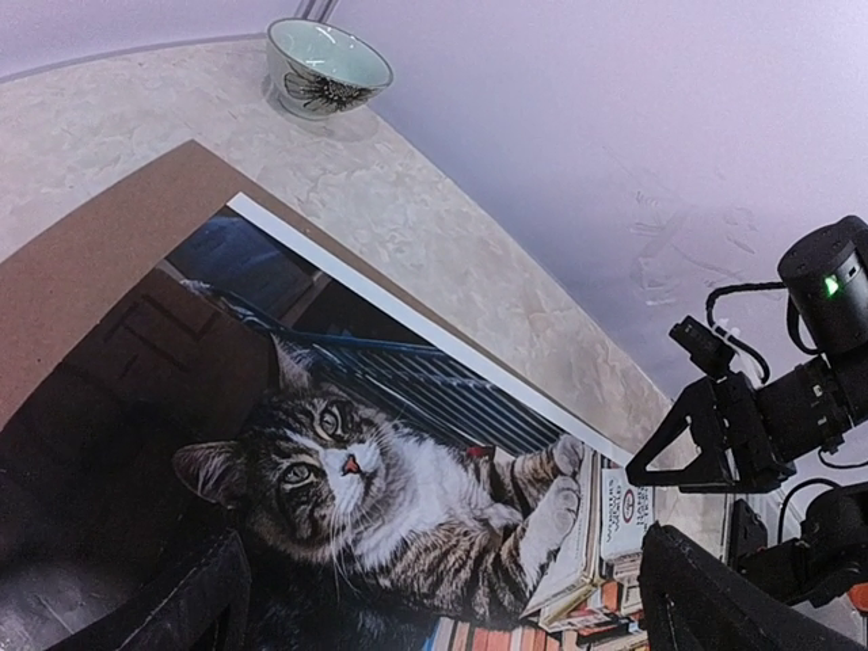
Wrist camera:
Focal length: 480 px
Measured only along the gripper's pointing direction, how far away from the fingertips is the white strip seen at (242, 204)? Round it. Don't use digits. nine inches
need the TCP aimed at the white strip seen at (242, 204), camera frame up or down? up
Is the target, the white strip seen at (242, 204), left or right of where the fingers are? left
